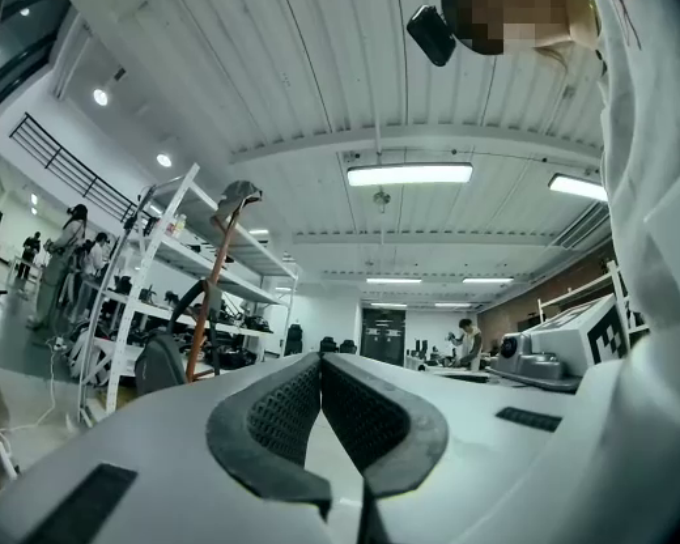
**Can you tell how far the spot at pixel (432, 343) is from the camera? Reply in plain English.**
The depth is 5.70 metres.

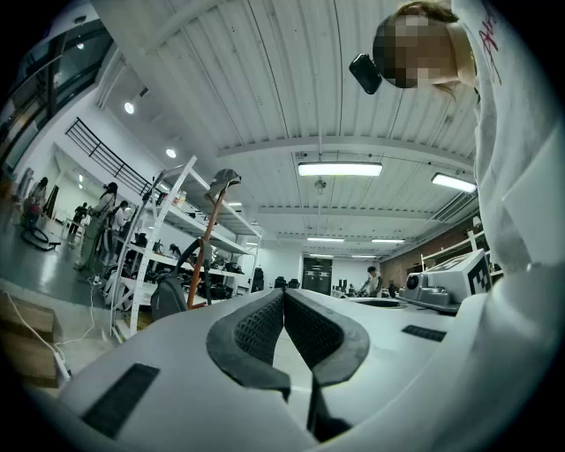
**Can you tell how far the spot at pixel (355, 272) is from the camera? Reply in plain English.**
The depth is 5.46 metres.

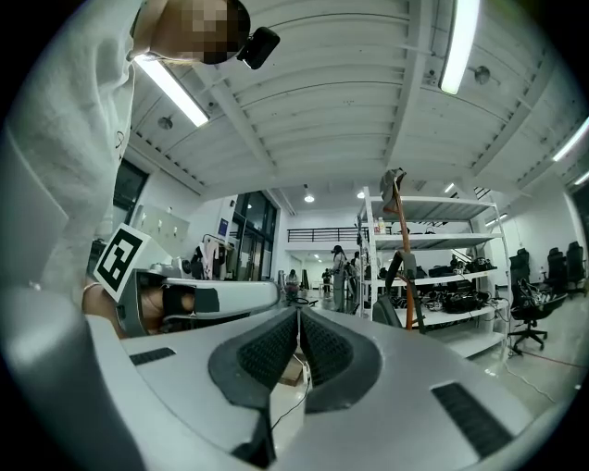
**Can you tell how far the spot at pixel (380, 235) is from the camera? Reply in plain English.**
The depth is 1.16 metres.

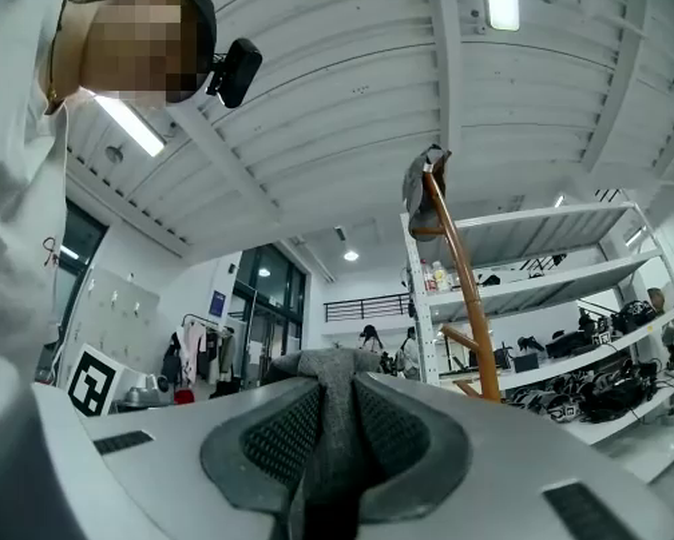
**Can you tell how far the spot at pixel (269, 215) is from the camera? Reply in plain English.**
The depth is 2.20 metres.

